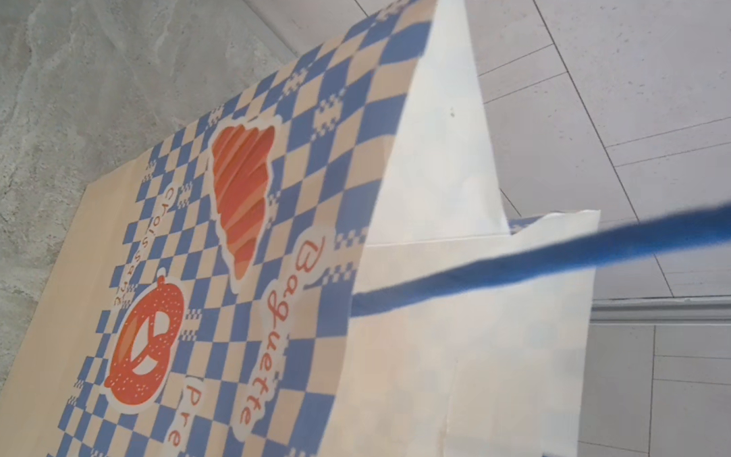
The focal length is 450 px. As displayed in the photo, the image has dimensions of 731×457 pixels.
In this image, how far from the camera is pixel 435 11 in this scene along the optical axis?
12.9cm

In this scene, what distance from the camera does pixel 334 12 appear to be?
1.658ft

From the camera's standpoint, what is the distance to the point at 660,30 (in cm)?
47.5

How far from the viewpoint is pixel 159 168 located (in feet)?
0.674

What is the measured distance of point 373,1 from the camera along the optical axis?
0.485 metres

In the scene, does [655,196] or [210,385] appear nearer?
[210,385]

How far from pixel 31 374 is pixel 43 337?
0.068 feet

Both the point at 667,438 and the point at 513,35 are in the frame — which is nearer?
the point at 513,35

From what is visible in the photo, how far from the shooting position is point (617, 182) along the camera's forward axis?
0.634m

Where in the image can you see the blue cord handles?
(606,247)

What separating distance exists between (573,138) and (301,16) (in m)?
0.329

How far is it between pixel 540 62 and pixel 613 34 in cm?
5.9

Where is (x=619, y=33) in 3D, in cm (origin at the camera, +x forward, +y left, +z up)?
(48.3, -21.0, 15.3)

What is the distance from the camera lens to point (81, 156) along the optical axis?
11.56 inches

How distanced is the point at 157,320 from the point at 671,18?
48.2 cm

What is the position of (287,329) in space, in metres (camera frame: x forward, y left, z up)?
(0.101, 0.018, -0.022)

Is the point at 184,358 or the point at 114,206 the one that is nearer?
the point at 184,358

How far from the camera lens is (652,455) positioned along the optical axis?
81.5 centimetres
